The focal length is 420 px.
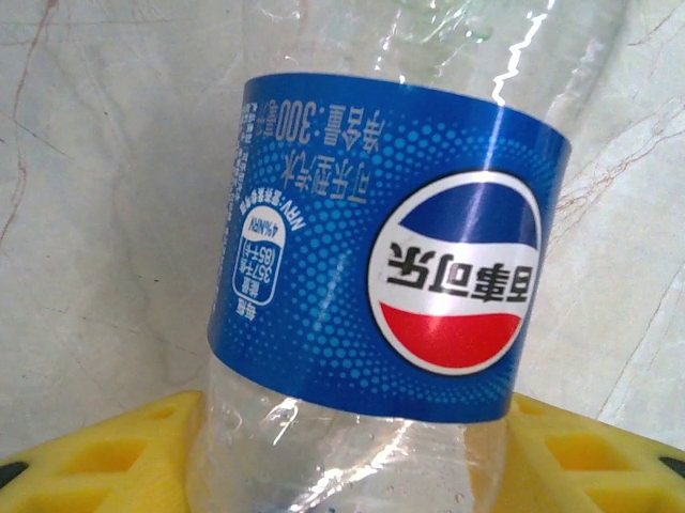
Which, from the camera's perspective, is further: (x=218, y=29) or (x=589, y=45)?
(x=589, y=45)

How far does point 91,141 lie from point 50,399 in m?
0.059

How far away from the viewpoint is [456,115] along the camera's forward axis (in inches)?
2.04

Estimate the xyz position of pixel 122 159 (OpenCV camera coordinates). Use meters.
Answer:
(-0.048, -0.022, 0.094)

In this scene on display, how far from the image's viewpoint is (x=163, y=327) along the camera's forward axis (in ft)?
0.324

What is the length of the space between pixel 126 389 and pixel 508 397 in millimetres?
83

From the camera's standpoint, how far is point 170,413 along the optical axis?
7.9 centimetres

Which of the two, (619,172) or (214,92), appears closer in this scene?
(214,92)

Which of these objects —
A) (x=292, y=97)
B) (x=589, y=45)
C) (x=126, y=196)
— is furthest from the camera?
(x=589, y=45)

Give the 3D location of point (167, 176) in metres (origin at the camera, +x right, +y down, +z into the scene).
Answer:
(-0.039, -0.019, 0.096)

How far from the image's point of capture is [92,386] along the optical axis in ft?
0.315

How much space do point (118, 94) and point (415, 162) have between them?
7.5cm

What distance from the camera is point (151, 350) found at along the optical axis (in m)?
0.099

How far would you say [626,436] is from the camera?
69mm

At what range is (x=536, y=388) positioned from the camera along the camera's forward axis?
12.7 centimetres

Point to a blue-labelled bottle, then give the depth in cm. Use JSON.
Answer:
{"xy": [385, 246], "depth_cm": 5.3}

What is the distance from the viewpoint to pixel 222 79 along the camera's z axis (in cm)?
9.7
